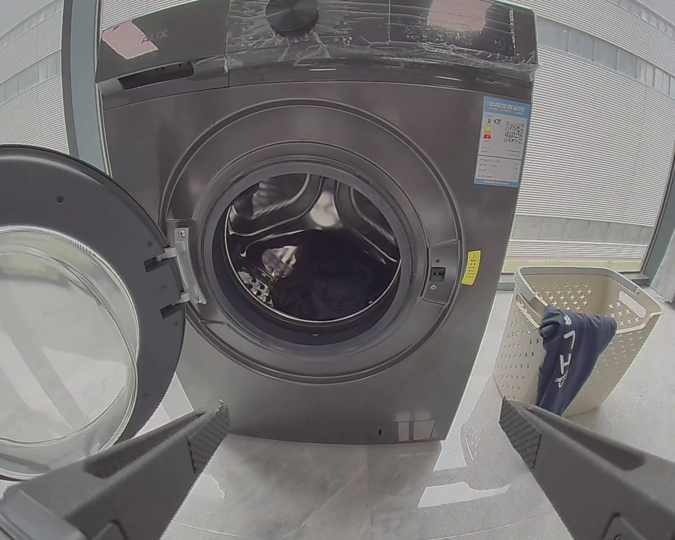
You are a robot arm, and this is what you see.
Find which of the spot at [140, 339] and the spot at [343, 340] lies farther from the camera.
the spot at [343, 340]
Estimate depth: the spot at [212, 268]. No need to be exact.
0.43 m
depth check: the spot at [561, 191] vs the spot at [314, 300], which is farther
the spot at [561, 191]
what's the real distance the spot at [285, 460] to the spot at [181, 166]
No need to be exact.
0.63 m
